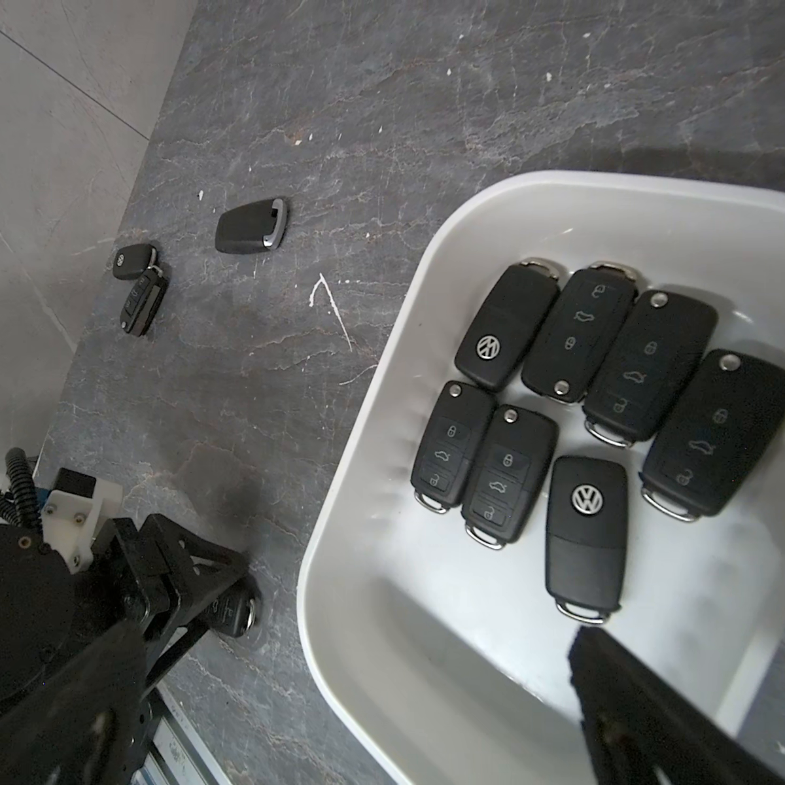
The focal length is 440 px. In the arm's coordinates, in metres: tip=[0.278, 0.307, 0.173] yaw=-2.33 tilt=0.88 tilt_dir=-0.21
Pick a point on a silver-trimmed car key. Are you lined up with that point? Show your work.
Silver-trimmed car key: at (729, 413)
Spot straight below the gripper: (529, 573)
Offset right in the picture ≈ 0.088 m
Offset up in the picture ≈ 0.064 m
Picture right, in the arm's axes = (cos(yaw), sin(yaw)) = (cos(-2.33), sin(-2.33)) = (-0.688, -0.725)
Picture up, in the arm's axes = (-sin(yaw), cos(yaw)) = (0.725, -0.688)
Move = offset right × picture right + offset up × picture up = 0.088 × (-0.688, -0.725) + 0.064 × (0.725, -0.688) = (-0.014, -0.108) m
Target = tip + move = (0.278, 0.307) + (-0.014, -0.108) = (0.264, 0.199) m
Length of the move = √((-0.014)² + (-0.108)²) = 0.109 m
Lined up (within 0.02 m)? 0.109 ≥ 0.02, so no
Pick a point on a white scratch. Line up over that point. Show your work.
White scratch: at (314, 290)
Spot straight below the gripper: (529, 573)
Offset right in the picture ≈ -0.144 m
Offset up in the picture ≈ 0.183 m
Picture right, in the arm's axes = (cos(yaw), sin(yaw)) = (cos(-2.33), sin(-2.33)) = (-0.688, -0.725)
Picture up, in the arm's axes = (-sin(yaw), cos(yaw)) = (0.725, -0.688)
Move = offset right × picture right + offset up × picture up = -0.144 × (-0.688, -0.725) + 0.183 × (0.725, -0.688) = (0.232, -0.022) m
Target = tip + move = (0.278, 0.307) + (0.232, -0.022) = (0.510, 0.285) m
Length of the move = √(0.232² + (-0.022)²) = 0.233 m
Already lined up (within 0.02 m)? 0.233 ≥ 0.02, so no
